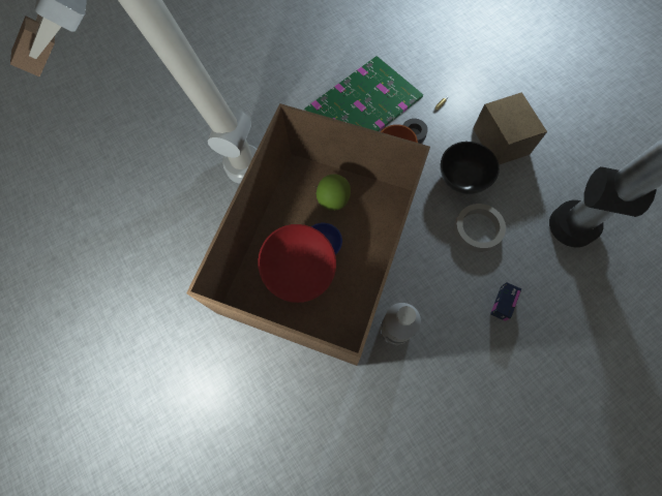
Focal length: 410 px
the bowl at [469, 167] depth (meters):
0.926
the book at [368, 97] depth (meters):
0.992
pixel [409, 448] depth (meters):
0.741
